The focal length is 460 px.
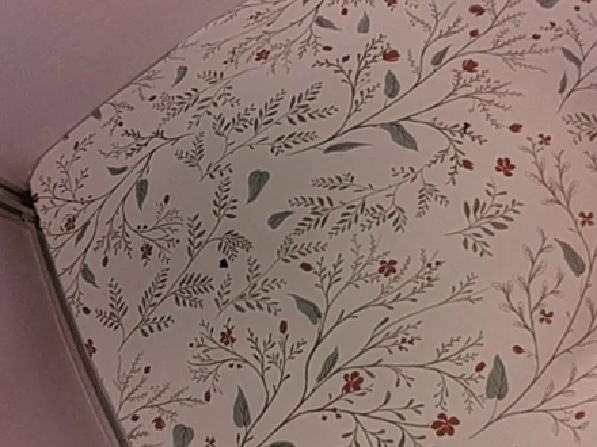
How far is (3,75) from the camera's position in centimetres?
37.9

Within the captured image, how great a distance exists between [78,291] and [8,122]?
0.657 feet

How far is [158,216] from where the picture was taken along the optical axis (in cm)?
41.4

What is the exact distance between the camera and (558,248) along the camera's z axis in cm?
31.8

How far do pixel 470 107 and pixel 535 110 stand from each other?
0.06 m

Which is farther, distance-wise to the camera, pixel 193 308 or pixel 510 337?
pixel 193 308

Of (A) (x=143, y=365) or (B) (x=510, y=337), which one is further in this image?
(A) (x=143, y=365)

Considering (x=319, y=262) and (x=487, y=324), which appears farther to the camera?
(x=319, y=262)

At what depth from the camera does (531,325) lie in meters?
0.31

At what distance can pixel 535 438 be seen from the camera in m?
0.28

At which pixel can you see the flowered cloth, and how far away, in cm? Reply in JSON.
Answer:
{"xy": [399, 268], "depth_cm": 34.5}

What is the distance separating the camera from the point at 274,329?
1.161ft

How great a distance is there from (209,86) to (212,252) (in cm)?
17.5

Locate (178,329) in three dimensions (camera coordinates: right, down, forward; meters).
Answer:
(-0.101, 0.089, 0.373)

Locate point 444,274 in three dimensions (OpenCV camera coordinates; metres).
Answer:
(0.110, 0.038, 0.335)

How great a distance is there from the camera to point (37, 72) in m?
0.40

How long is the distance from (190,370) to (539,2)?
482 millimetres

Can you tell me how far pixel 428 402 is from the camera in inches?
12.11
